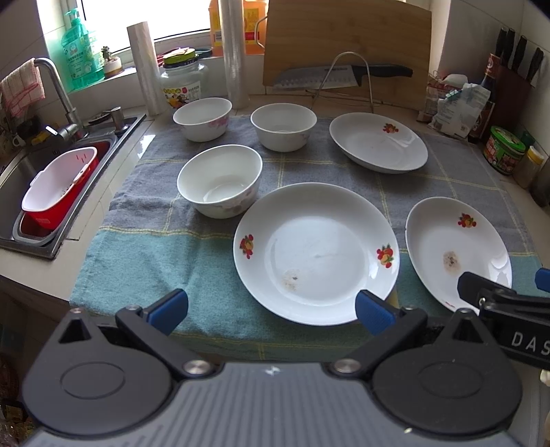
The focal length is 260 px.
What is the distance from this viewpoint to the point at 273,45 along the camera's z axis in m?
0.42

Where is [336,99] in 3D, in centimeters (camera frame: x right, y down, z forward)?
(15.4, -31.6, 54.4)

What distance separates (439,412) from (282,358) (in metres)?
0.22

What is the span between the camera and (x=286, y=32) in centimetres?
40.4

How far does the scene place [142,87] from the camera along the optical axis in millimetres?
477

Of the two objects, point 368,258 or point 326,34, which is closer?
point 368,258

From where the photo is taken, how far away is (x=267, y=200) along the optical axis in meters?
0.31

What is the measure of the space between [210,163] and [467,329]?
0.34m

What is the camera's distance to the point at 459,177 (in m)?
0.38

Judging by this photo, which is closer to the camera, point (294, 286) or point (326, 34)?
point (294, 286)

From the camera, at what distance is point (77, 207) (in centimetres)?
35.0

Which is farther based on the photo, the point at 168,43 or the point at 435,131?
the point at 168,43

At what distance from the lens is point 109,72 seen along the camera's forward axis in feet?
1.70

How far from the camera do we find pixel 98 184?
0.39 meters

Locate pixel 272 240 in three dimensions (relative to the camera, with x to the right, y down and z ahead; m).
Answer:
(0.001, 0.012, 0.298)

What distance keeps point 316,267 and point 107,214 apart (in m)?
0.31

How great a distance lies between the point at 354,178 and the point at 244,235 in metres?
0.20
